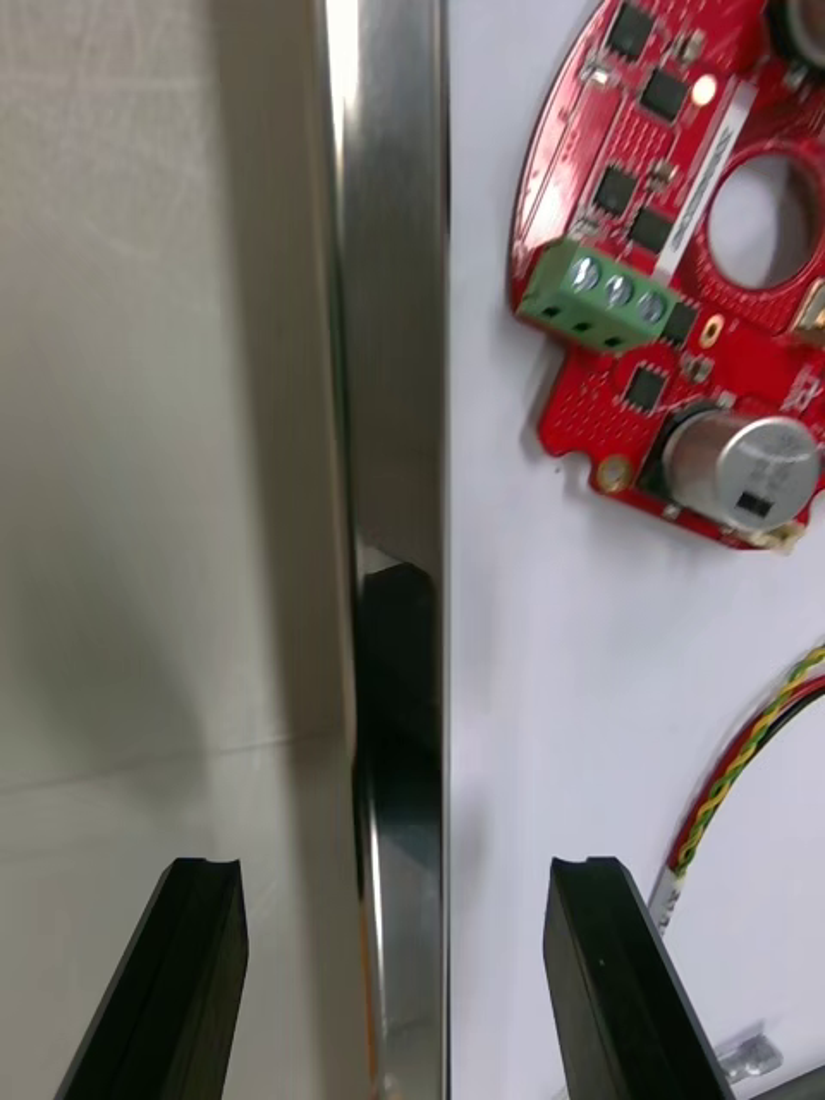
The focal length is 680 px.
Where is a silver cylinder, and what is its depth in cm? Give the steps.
Location: (734, 471)
Edge pixels: (735, 529), (746, 417)
Size in the image = sqrt((746 - 735)^2 + (529 - 417)^2) = 113 px
Actual size: about 1.6 cm
Distance from the camera = focal length * actual size / size in the image = 680 * 1.6 / 113 = 9.6 cm
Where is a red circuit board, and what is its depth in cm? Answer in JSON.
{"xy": [757, 356], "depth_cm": 10.8}
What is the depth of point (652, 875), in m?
0.158
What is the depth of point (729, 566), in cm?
13.1
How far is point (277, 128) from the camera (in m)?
0.083
